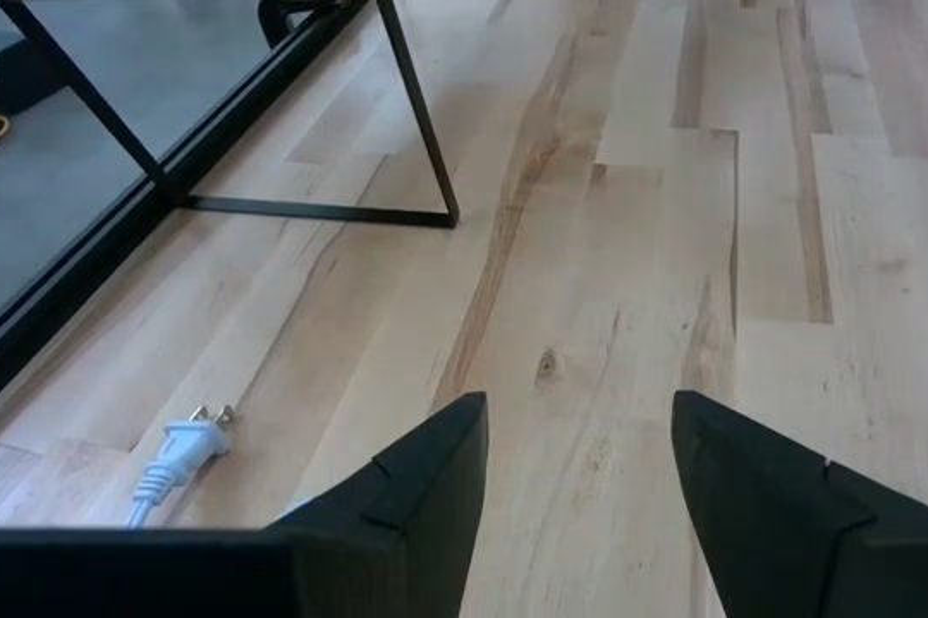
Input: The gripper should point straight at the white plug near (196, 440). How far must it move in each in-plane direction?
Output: 0.15 m to the left; 0.07 m down.
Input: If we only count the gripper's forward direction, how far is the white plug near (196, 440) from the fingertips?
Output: Approximately 0.10 m.
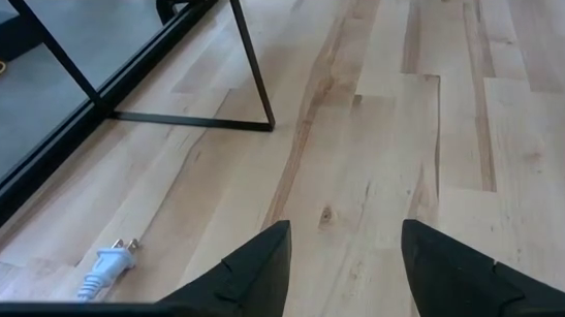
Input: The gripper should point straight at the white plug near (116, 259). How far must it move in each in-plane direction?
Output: 0.15 m to the left; 0.08 m down.
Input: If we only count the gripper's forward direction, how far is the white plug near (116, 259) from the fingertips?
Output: Approximately 0.10 m.
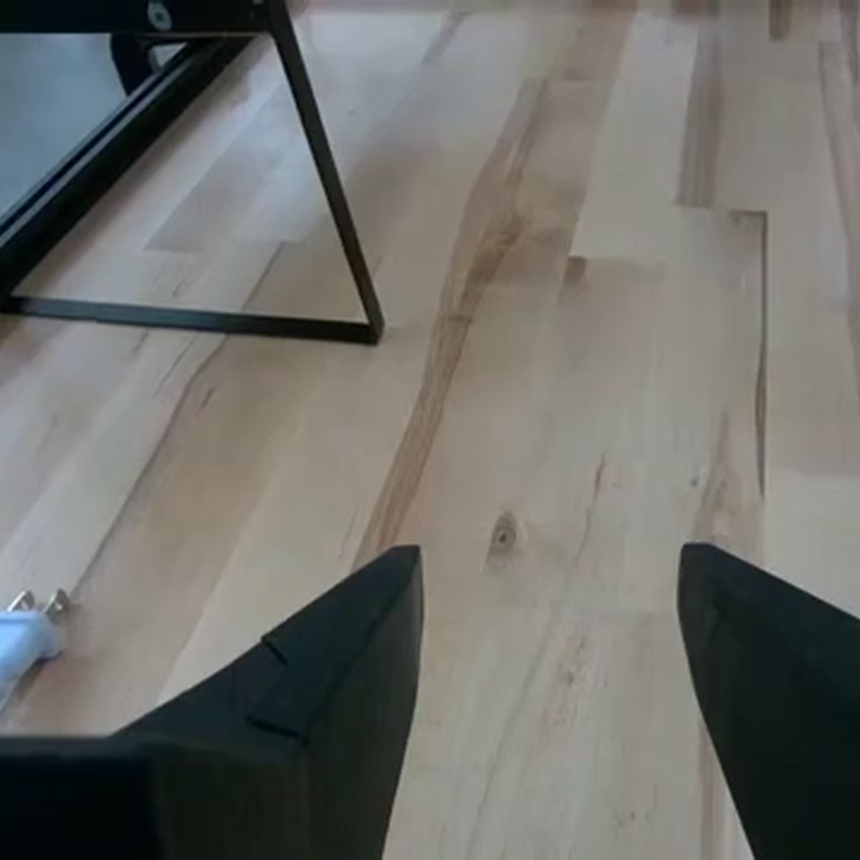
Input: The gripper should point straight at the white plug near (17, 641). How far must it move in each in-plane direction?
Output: 0.15 m to the left; 0.08 m down.
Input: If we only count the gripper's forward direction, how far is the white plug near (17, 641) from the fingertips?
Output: Approximately 0.10 m.
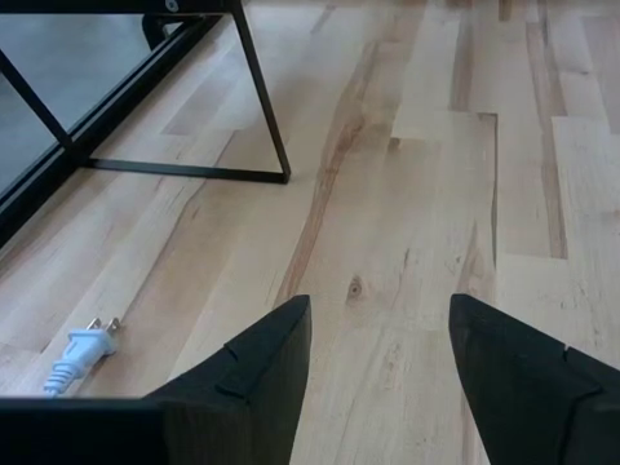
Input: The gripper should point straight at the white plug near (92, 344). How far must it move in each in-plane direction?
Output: 0.15 m to the left; 0.08 m down.
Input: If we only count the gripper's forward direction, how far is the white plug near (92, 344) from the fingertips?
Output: Approximately 0.10 m.
